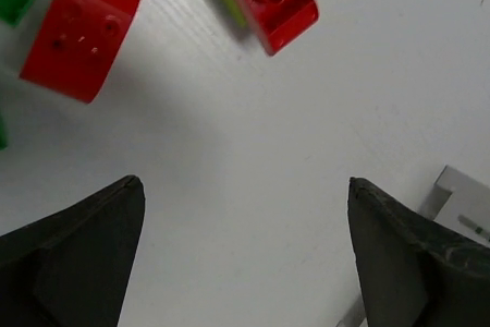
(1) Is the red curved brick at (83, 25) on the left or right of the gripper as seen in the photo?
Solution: left
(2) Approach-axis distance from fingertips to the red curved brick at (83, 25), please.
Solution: ~6.7 cm
